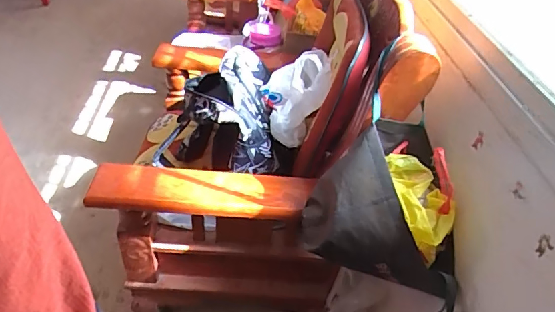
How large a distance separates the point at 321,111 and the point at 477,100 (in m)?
0.413

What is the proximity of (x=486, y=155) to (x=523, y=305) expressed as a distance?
0.256 m

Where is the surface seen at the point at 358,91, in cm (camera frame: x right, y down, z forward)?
(19.1, -15.3, 101.8)

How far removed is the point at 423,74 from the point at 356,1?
445 millimetres

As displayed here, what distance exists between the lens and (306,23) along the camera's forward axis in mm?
1544

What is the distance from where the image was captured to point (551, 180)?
2.008ft

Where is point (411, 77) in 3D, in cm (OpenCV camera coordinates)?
(25.5, -15.0, 82.2)

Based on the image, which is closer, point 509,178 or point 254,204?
point 509,178

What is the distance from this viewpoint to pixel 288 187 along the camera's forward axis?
1.039 metres

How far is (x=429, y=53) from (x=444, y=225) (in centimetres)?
32.5

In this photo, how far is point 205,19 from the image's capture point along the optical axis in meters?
2.007

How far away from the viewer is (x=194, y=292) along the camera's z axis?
49.33 inches

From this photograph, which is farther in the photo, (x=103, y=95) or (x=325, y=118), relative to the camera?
(x=103, y=95)

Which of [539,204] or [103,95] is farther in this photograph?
[103,95]

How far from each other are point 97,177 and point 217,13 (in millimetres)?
1314

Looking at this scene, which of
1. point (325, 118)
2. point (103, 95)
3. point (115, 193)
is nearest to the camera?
point (115, 193)

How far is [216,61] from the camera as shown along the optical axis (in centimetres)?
149.7

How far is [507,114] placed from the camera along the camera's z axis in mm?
717

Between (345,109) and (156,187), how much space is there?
49.4 cm

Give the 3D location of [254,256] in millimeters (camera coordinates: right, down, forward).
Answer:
(-61, 268, 1155)

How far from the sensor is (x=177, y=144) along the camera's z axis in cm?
138.4

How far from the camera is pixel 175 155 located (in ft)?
4.397

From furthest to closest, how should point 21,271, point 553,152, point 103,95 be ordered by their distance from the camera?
point 103,95
point 553,152
point 21,271
